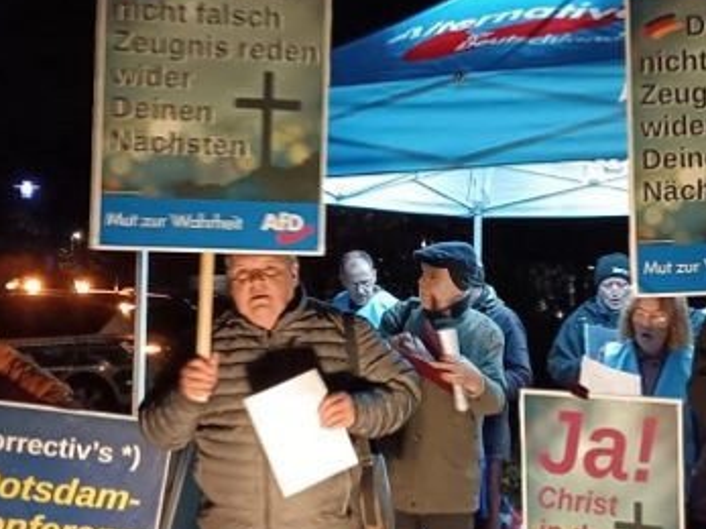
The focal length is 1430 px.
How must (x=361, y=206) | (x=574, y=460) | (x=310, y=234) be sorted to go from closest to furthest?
(x=310, y=234), (x=574, y=460), (x=361, y=206)

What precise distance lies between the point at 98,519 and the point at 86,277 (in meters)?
26.7

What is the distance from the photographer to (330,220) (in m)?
22.3

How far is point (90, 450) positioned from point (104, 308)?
1137cm

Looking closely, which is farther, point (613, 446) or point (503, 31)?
point (503, 31)

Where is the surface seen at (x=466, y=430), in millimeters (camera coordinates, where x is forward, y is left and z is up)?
(5969, -476, -693)

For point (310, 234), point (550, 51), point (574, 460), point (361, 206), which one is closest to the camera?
point (310, 234)

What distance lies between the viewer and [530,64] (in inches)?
245

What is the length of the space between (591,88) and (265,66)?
2.16m

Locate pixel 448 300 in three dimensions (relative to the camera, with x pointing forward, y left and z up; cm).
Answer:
(607, -41, -15)

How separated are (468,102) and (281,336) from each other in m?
2.37

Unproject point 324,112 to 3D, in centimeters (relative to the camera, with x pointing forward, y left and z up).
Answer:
(429, 8, 45)

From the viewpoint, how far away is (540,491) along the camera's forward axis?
16.9ft

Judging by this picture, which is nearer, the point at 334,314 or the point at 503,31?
the point at 334,314

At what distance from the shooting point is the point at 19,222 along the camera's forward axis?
30.0 meters

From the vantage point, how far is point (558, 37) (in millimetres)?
6362

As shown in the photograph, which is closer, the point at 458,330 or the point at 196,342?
the point at 196,342

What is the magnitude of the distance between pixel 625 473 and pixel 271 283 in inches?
59.5

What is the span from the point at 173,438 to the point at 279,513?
1.30 ft

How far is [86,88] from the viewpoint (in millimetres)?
27156

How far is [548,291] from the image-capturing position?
2558 centimetres

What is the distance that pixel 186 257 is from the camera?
32.6 m

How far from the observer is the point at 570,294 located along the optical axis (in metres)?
25.4
